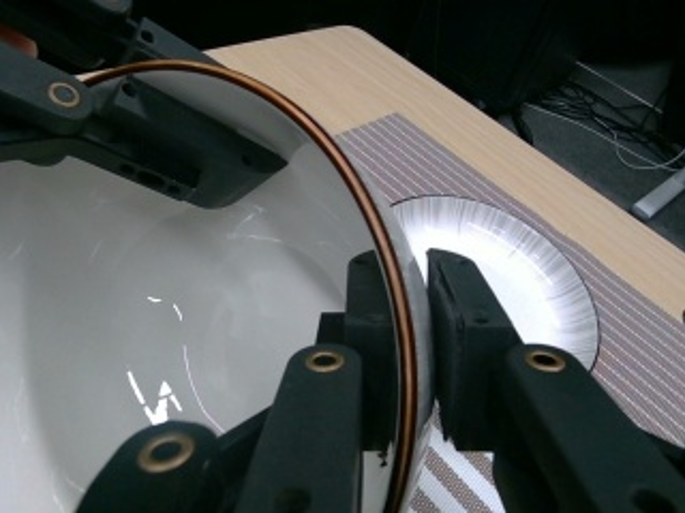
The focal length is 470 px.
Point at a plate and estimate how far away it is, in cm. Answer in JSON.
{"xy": [448, 223], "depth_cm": 38.7}
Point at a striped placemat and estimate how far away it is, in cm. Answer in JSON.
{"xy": [679, 387], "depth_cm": 35.1}
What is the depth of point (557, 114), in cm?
199.8
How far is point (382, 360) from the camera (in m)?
0.072
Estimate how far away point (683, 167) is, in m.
1.772
